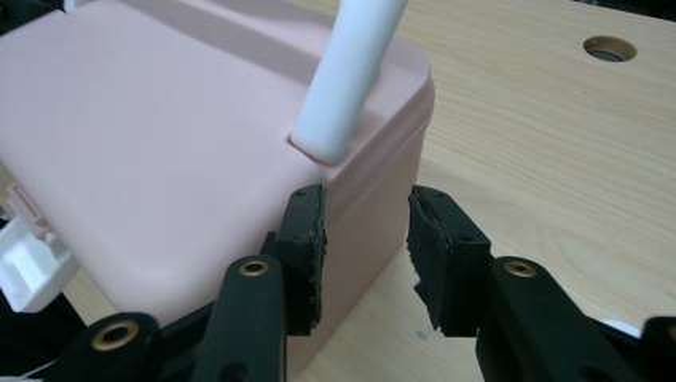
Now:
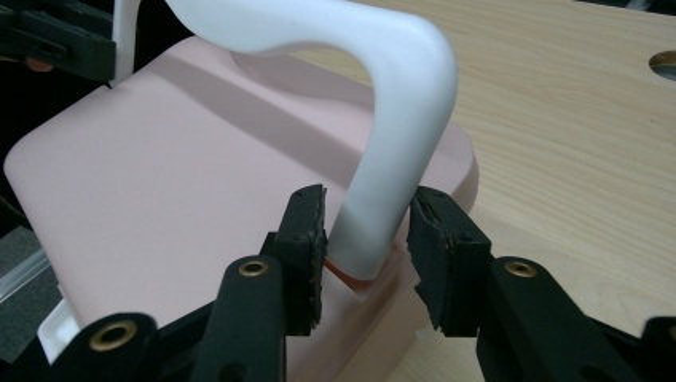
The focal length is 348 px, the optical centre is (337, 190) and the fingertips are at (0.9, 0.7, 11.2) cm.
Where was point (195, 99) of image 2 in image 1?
[157, 22]
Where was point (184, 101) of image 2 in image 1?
[145, 23]
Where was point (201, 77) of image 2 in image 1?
[164, 4]
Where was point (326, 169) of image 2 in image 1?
[286, 69]
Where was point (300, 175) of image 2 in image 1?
[264, 80]
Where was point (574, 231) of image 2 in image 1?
[518, 183]
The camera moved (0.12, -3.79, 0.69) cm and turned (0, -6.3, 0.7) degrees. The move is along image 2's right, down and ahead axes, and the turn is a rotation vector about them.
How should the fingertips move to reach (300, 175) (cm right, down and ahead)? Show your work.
Match in image 1: (264, 80)
Lens distortion: small
With the camera's turn undone = (264, 80) rotated by (0, 6.3, -0.7) degrees = (302, 83)
Parallax in y = 83 - 175 = -92 px
Pixels from centre = 83 - 190 = -107 px
Depth = (focal length * move down - pixels from centre * move ahead) / parallax = (348 * (-3.79) - (-107) * 0.69) / (-92) = (-1318.92 - (-73.83)) / (-92) = -1245.09 / (-92) = 13.5 cm
Right of the camera = (x - centre x) * depth / focal length = (300 - 337) * 13.5 / 348 = -1.4 cm
Down from the camera = (y - centre y) * depth / focal length = (175 - 190) * 13.5 / 348 = -0.6 cm
Offset = (right, down, depth) - fingertips = (-1.4, -0.6, 13.5) - (0.9, 0.7, 11.2) = (-2.3, -1.3, 2.3) cm
Would closing now pinch that exact spot? no
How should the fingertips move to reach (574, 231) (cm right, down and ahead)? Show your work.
Match in image 1: (518, 183)
Lens distortion: small
With the camera's turn undone = (518, 183) rotated by (0, 6.3, -0.7) degrees = (570, 180)
Parallax in y = 180 - 231 = -51 px
Pixels from centre = 180 - 190 = -10 px
Depth = (focal length * move down - pixels from centre * move ahead) / parallax = (348 * (-3.79) - (-10) * 0.69) / (-51) = (-1318.92 - (-6.9)) / (-51) = -1312.02 / (-51) = 25.7 cm
Right of the camera: about 17.7 cm
Down from the camera: about 3.1 cm
Offset = (right, down, depth) - fingertips = (17.7, 3.1, 25.7) - (0.9, 0.7, 11.2) = (16.8, 2.4, 14.5) cm
Would closing now pinch that exact spot? no
